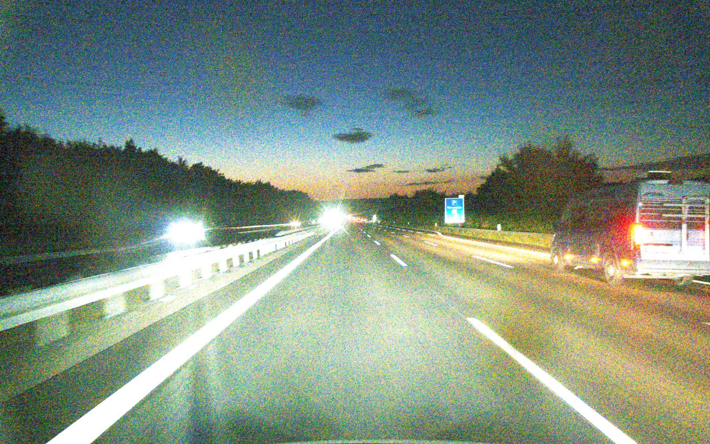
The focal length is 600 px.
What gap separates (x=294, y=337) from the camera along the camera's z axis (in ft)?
25.6

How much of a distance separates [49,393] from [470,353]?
4.42 meters

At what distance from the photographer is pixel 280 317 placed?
9.47 metres

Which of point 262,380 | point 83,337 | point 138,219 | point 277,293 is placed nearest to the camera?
point 262,380

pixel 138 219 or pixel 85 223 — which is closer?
pixel 85 223

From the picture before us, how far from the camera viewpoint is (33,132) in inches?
2229

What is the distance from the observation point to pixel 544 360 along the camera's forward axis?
660 centimetres

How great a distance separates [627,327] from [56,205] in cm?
5738

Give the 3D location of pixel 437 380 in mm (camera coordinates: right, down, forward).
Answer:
(748, 1506, 5840)

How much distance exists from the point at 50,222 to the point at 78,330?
48.5 m

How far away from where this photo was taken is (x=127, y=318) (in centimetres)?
921

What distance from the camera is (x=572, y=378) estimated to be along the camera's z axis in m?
5.87

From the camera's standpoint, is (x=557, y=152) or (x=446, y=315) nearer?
(x=446, y=315)

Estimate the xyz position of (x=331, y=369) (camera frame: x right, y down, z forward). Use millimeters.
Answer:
(-304, 1503, 6251)

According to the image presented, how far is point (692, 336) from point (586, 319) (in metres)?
1.61

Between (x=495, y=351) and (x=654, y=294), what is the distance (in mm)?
7467

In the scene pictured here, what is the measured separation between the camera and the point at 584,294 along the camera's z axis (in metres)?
12.8

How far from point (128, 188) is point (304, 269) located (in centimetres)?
6244

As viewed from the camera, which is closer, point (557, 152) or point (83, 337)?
point (83, 337)

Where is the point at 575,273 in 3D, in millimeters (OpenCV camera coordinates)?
(6416, 1575, 17851)

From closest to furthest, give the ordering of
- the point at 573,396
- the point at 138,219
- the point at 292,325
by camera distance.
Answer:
the point at 573,396
the point at 292,325
the point at 138,219

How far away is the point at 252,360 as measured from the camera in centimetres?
666

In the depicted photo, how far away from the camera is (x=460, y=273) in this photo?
17701 millimetres
